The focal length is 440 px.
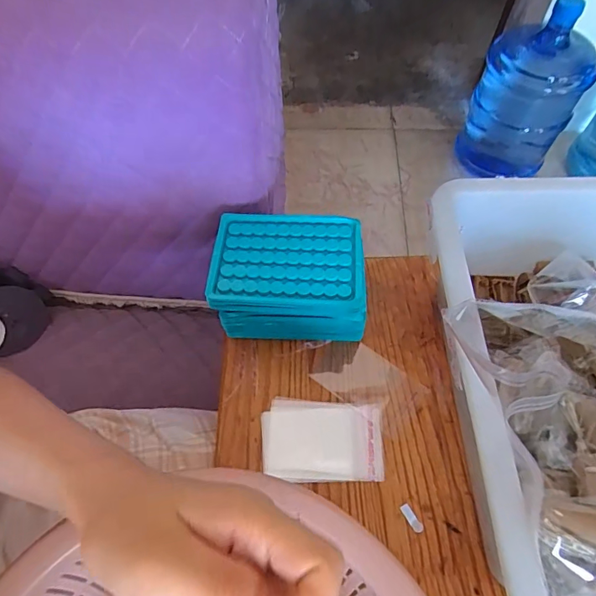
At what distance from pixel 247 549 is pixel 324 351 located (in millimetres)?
273

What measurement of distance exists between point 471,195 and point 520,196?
0.042 meters

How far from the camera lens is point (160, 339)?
21.46 inches

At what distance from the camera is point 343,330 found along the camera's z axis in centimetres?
40.5

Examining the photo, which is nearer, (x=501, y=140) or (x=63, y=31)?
(x=63, y=31)

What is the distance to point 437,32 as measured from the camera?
1.461 meters

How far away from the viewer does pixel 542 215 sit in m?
0.382

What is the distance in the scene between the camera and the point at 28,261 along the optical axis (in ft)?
1.701

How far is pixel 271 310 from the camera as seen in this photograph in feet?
1.265

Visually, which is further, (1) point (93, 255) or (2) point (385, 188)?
(2) point (385, 188)

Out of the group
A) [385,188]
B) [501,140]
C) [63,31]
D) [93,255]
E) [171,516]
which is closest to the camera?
[171,516]

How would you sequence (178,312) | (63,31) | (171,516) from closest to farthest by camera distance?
(171,516), (63,31), (178,312)

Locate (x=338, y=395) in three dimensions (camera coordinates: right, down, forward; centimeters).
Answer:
(3.7, 8.9, 41.0)

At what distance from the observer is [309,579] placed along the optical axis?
15.4 cm

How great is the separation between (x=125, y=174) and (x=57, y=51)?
112 mm

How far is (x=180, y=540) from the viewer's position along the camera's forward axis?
161 millimetres

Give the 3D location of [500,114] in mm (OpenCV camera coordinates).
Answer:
(486, -443, 1046)

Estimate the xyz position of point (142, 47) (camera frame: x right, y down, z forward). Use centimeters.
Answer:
(-11.8, -19.0, 32.1)

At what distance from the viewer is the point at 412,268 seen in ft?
1.542

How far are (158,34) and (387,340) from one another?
327 millimetres

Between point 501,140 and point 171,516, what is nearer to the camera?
point 171,516

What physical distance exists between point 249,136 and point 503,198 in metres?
0.225

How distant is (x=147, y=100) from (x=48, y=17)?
0.088 m
